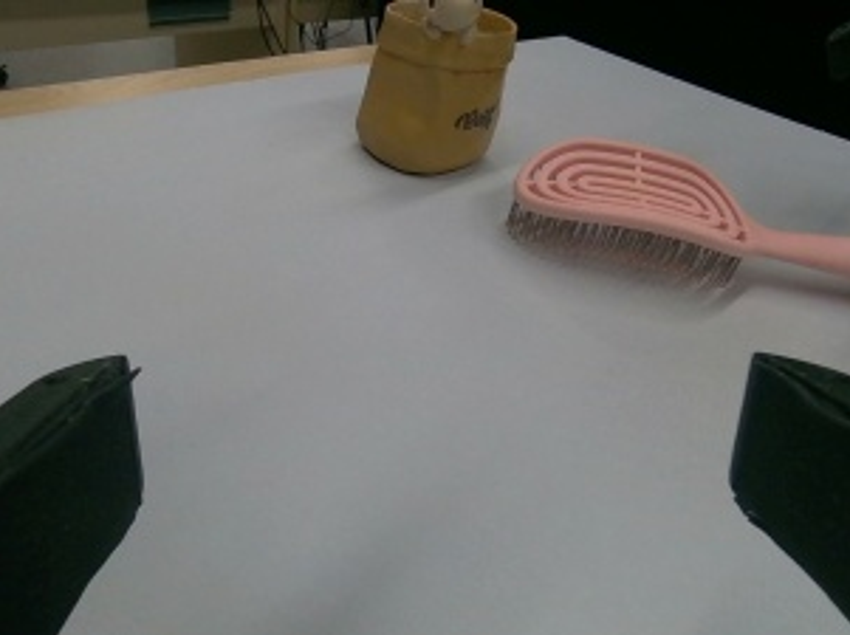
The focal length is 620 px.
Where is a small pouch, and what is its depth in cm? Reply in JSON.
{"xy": [433, 86], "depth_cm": 32.1}
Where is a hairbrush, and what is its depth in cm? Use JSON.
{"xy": [622, 204], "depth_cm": 28.7}
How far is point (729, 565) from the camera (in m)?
0.18
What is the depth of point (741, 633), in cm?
16.4
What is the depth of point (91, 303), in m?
0.23
